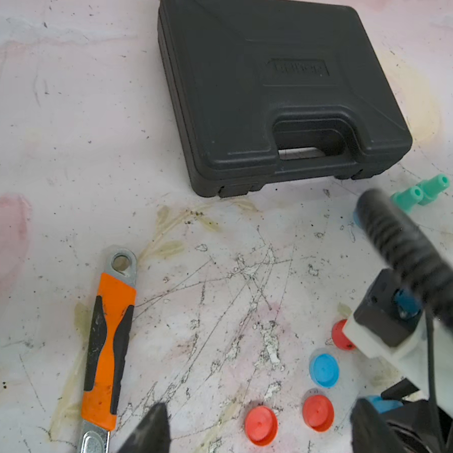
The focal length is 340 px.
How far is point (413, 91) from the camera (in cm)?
49.3
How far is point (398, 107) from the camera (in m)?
0.366
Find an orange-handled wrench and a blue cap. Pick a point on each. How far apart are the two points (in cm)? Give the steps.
Orange-handled wrench: at (106, 353), depth: about 24.5 cm
Blue cap: at (324, 368), depth: about 30.6 cm
Offset in the image plane: about 17.1 cm
Depth offset = 30.6 - 24.5 = 6.1 cm
Total distance = sqrt(offset in the image plane^2 + depth offset^2) = sqrt(17.1^2 + 6.1^2) = 18.2 cm
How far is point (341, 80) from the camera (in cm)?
34.9
